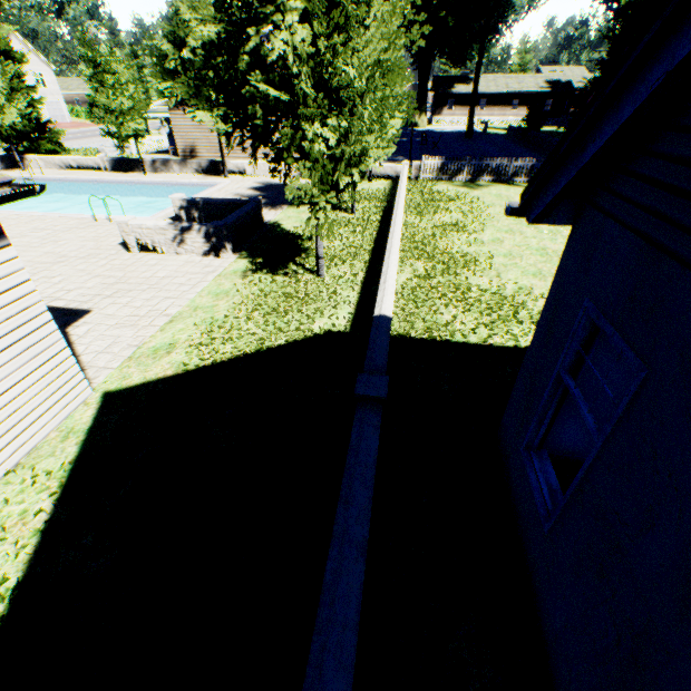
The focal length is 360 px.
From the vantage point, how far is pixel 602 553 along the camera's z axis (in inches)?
103

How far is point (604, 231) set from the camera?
9.72 feet

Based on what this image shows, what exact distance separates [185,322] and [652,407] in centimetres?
830

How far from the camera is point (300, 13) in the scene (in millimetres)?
6415

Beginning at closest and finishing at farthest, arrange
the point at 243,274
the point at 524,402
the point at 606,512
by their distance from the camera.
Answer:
the point at 606,512, the point at 524,402, the point at 243,274

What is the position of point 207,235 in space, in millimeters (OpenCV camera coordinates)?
(-4295, -3435, 11173)

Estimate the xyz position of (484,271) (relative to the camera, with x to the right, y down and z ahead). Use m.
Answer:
(4.15, -2.21, 10.60)

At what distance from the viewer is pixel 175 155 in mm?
30437

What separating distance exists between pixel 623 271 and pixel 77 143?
50513mm

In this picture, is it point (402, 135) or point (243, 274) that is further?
point (402, 135)

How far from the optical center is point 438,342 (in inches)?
296

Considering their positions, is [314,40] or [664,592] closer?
[664,592]

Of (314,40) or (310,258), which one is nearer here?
(314,40)

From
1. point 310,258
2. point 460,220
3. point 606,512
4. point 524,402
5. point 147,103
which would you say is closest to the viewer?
point 606,512

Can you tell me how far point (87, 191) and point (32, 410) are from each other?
2378 centimetres

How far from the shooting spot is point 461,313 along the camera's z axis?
8.57 meters

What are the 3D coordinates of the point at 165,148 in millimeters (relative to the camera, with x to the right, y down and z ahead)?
(-16835, -18438, 33456)

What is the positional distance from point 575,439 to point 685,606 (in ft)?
10.9

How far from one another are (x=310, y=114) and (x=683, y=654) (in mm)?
8486

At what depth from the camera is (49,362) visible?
5.46m

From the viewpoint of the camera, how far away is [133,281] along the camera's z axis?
397 inches

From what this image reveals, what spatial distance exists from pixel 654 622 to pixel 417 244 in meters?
11.6

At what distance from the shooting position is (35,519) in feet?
14.6
